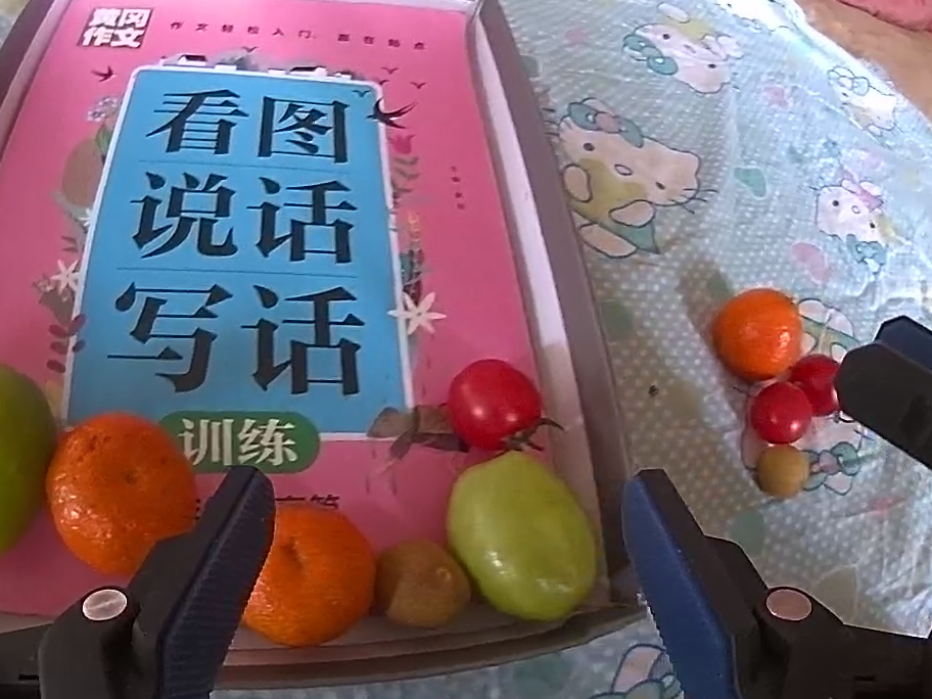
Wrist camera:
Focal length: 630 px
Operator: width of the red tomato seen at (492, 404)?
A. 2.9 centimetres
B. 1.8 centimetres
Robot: A
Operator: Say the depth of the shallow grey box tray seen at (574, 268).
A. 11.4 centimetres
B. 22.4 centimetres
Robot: B
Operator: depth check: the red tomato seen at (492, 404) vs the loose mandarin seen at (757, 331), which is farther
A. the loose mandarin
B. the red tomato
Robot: A
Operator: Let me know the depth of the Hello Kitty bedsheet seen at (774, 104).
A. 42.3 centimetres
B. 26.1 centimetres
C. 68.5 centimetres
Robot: A
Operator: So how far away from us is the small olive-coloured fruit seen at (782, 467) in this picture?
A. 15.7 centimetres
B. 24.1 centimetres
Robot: B
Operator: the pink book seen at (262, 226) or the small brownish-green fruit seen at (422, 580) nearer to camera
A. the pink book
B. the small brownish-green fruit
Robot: B
